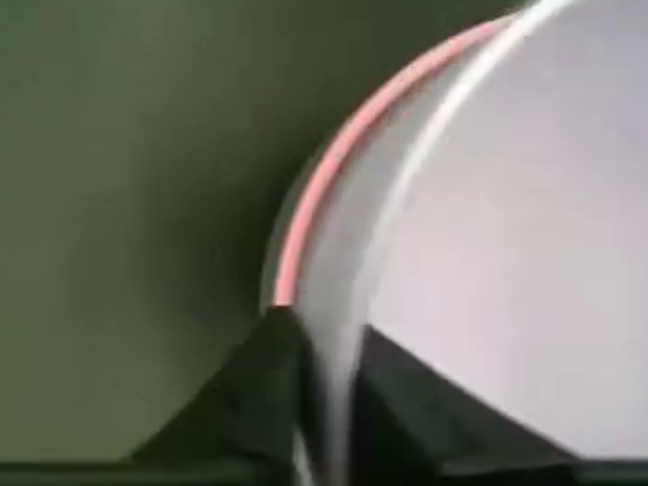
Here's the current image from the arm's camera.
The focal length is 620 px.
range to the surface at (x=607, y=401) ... 16.0 cm
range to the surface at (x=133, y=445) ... 25.1 cm
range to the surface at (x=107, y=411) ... 24.7 cm
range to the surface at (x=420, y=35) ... 26.3 cm
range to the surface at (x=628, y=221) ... 15.6 cm
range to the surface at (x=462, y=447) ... 6.3 cm
